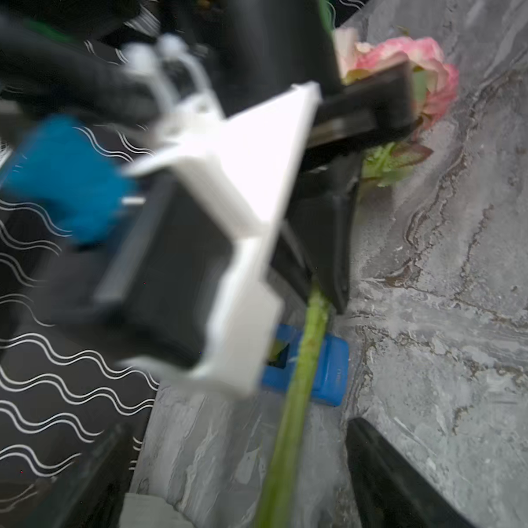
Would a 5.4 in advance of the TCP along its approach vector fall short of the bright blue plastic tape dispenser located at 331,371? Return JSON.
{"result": false}

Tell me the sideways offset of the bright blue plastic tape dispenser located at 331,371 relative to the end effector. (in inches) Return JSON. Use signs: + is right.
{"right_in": 2.7}

